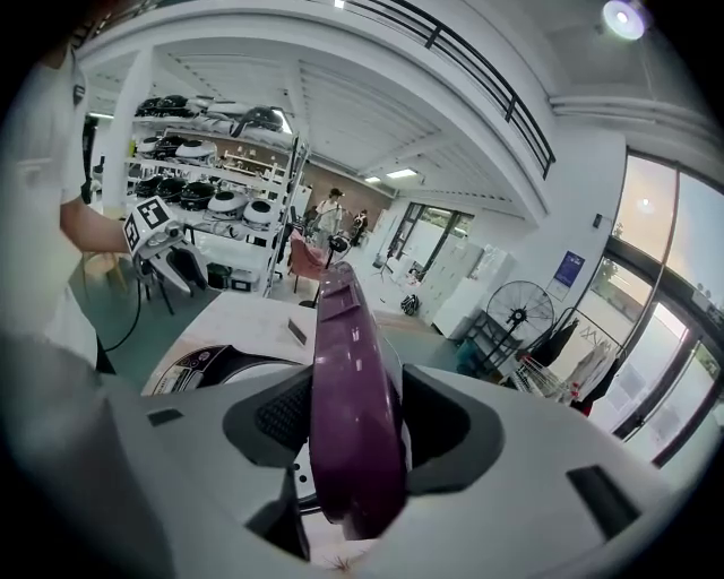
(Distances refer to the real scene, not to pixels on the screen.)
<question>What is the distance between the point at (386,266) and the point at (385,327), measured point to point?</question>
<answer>~3.39 m</answer>
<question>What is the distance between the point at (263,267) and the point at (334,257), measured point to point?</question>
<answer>~0.95 m</answer>
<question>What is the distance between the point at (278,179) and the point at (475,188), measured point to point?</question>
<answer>~6.09 m</answer>
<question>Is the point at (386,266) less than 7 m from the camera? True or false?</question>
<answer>true</answer>
